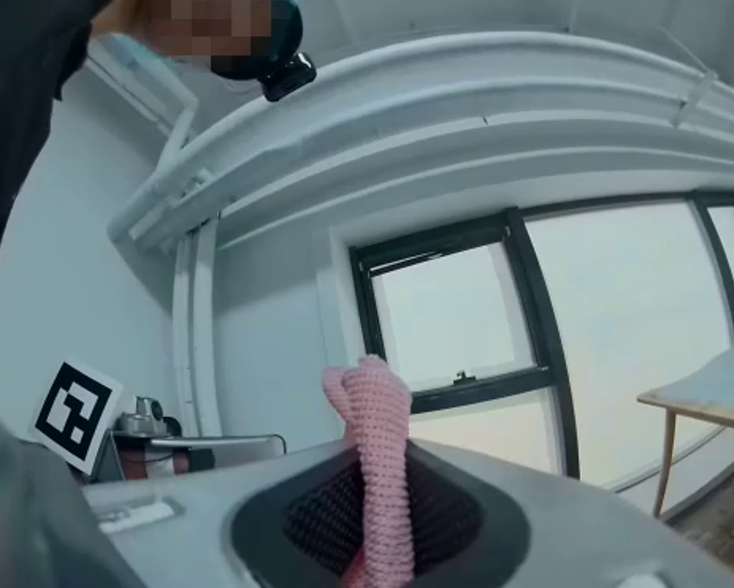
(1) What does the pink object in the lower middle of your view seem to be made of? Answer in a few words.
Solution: Knitted or crocheted yarn
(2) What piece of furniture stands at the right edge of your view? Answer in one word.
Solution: Table
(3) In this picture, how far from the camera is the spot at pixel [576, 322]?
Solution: about 37.4 inches
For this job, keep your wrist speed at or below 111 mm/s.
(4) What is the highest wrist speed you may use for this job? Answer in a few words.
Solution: 111 mm/s
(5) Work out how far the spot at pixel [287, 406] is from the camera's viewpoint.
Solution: about 38.9 inches
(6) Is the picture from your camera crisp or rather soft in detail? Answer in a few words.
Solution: Rather soft in detail
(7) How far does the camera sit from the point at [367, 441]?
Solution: about 3.1 inches
